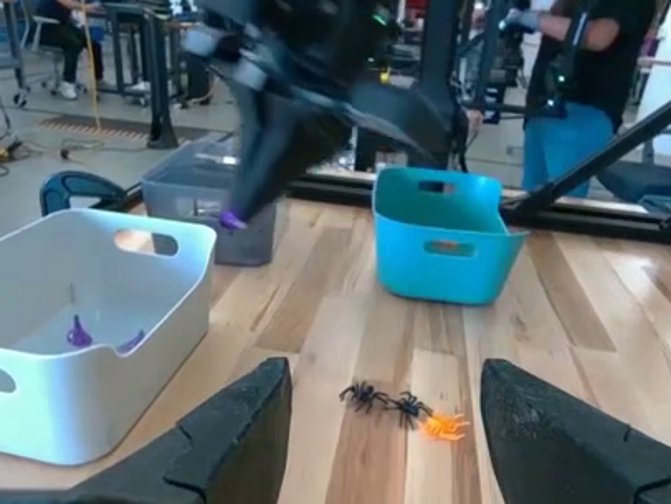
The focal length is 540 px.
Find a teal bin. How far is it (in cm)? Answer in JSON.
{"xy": [447, 245], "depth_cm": 48.7}
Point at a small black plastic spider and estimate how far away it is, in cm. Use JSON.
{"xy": [362, 394], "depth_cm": 38.2}
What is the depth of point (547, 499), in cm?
7.9
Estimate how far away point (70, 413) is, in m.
0.283
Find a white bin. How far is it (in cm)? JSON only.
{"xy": [14, 394], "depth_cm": 27.5}
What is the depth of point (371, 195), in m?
0.754
